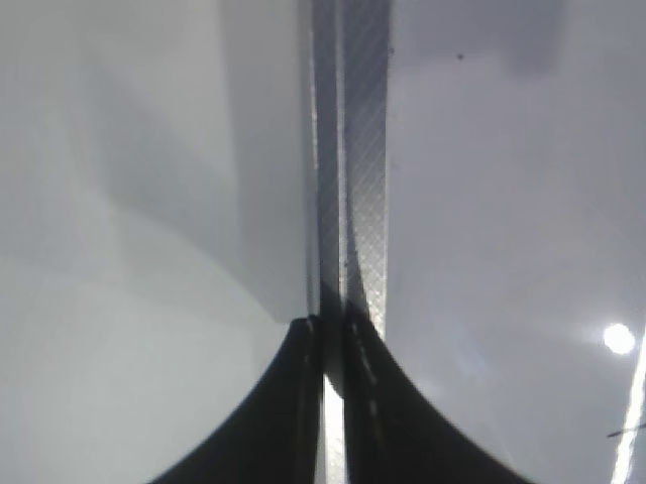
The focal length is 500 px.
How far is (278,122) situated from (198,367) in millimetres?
88

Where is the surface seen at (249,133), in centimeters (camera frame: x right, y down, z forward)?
(-2.1, -2.7, 14.4)

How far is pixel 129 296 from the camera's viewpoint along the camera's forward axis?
15.7 cm

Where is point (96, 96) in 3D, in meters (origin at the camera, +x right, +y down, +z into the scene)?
(-0.061, -0.035, 0.134)

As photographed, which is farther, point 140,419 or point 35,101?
point 140,419

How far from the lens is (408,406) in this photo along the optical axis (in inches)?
3.16

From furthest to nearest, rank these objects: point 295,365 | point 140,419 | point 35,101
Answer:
1. point 140,419
2. point 35,101
3. point 295,365

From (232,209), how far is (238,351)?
52 millimetres

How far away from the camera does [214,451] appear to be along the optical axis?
0.221 ft

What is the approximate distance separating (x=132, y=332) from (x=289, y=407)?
0.10 meters

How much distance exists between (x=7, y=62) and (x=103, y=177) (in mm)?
37

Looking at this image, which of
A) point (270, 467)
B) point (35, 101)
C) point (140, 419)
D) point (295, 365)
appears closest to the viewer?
point (270, 467)

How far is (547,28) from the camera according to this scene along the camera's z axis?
5.53 inches

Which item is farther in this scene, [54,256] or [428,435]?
[54,256]

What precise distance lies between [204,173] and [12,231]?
5.7 centimetres

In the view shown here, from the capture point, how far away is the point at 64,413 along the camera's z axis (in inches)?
6.64

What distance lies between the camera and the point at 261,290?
16.3 cm

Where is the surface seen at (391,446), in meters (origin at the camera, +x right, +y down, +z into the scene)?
(0.009, 0.031, 0.070)

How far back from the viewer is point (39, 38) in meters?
0.13

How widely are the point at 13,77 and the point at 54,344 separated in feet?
0.27

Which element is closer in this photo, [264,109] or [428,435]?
[428,435]

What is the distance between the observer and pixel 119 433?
0.17 metres

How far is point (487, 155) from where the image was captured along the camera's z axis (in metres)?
0.15
